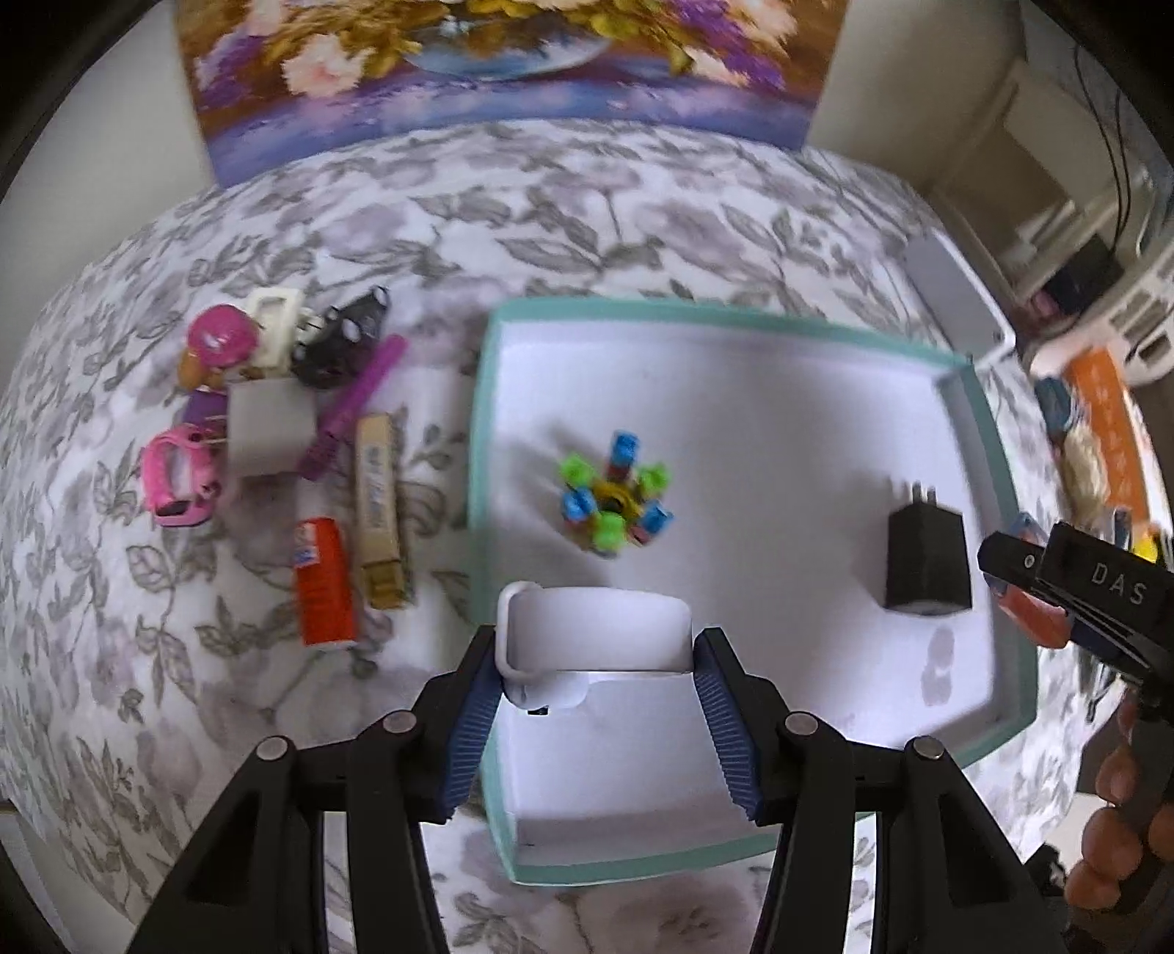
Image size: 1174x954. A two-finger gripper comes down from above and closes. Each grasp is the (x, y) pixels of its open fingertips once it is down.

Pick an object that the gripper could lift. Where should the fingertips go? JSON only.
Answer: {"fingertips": [[534, 484], [683, 543]]}

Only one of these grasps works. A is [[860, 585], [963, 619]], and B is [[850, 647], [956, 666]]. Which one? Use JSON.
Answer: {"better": "A", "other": "misses"}

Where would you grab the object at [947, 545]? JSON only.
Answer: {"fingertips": [[903, 649], [940, 498]]}

